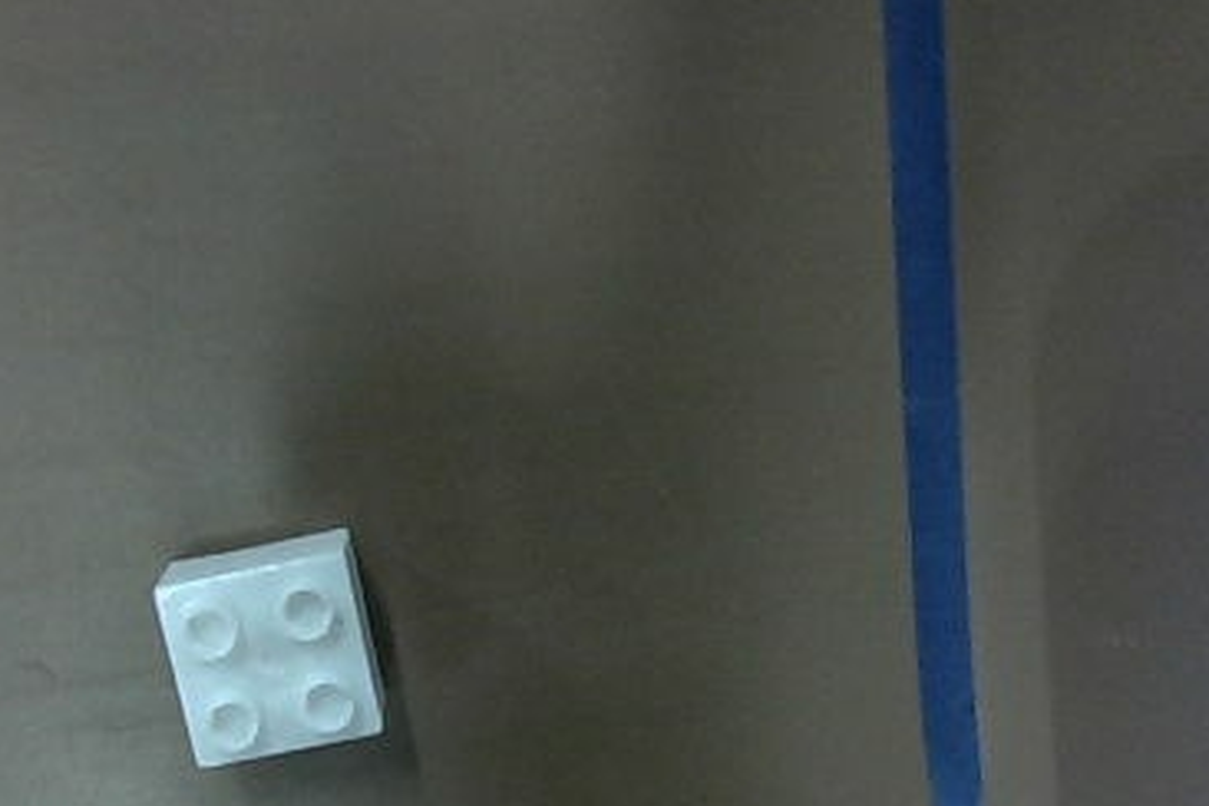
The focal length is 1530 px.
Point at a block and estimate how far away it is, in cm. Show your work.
Location: (265, 625)
Opposite edges: (249, 549), (289, 750)
Apparent span = √((289 - 249)² + (750 - 549)²) = 205 px
Real span ≈ 3.4 cm
Distance = focal length × real span / apparent span = 1530 × 3.4 / 205 = 25.4 cm
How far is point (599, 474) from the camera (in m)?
0.265
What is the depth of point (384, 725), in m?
0.275
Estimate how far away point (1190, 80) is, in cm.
25.2
